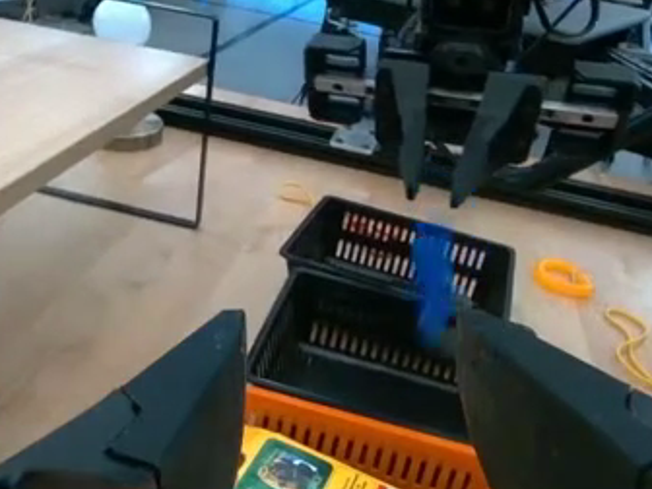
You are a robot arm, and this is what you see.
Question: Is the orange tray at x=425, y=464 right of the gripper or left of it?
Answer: My answer: right.

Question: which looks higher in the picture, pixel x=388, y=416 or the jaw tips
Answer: In the picture, the jaw tips appear higher than pixel x=388, y=416.

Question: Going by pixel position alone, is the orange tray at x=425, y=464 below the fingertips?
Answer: Yes.

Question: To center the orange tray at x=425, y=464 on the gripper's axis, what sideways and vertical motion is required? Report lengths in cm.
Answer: Shift 5.3cm to the right and 15.1cm down.

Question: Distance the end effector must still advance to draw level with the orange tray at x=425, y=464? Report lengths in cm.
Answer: Close to 14.1cm.

